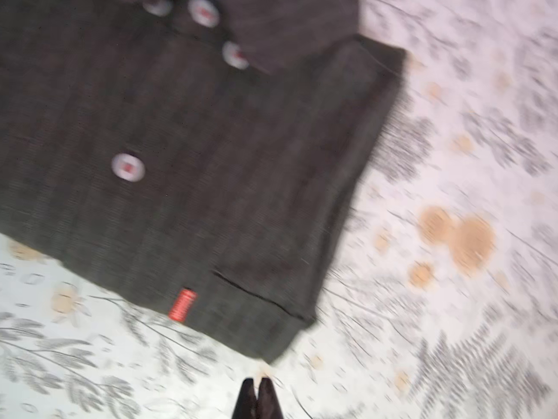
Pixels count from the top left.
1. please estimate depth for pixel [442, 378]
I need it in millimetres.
The camera is 242 millimetres from pixel [442, 378].
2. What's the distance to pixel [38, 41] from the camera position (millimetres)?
About 133 millimetres from the camera.
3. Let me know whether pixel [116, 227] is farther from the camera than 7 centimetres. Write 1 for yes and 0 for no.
1
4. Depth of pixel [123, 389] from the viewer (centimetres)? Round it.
17 centimetres or so.
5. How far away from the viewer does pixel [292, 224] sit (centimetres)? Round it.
Around 17 centimetres.
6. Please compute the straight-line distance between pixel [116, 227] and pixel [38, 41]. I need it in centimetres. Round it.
Roughly 9 centimetres in a straight line.
